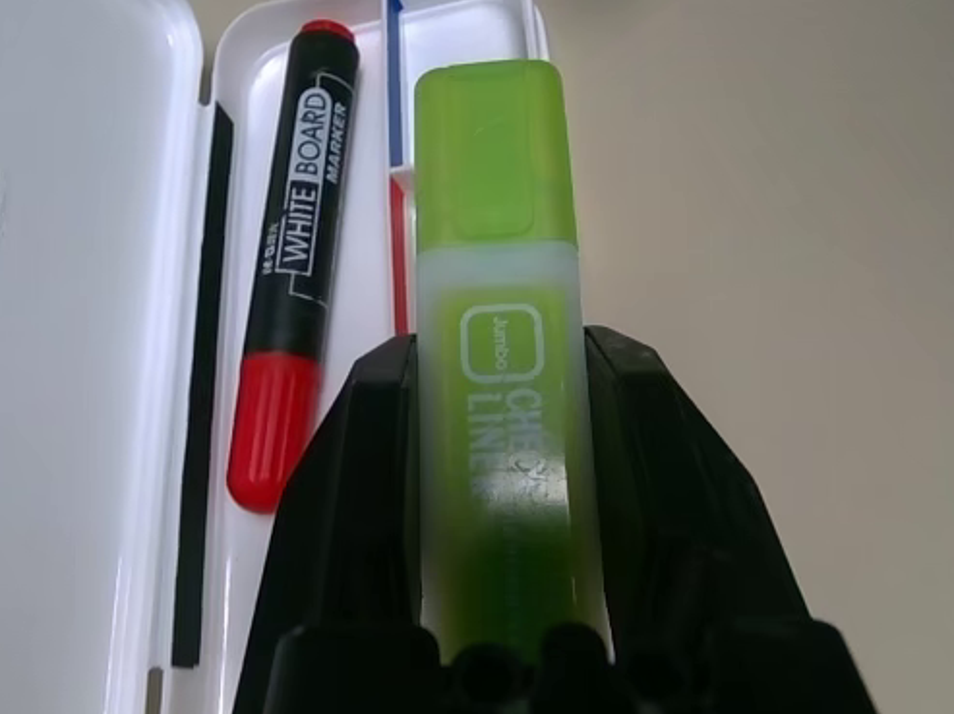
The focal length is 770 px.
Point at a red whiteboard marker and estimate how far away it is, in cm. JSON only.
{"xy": [293, 260], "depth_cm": 17.2}
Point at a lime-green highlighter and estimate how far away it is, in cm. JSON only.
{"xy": [494, 347], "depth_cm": 10.6}
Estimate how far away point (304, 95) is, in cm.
18.7
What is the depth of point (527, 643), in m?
0.094
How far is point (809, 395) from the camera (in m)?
0.151
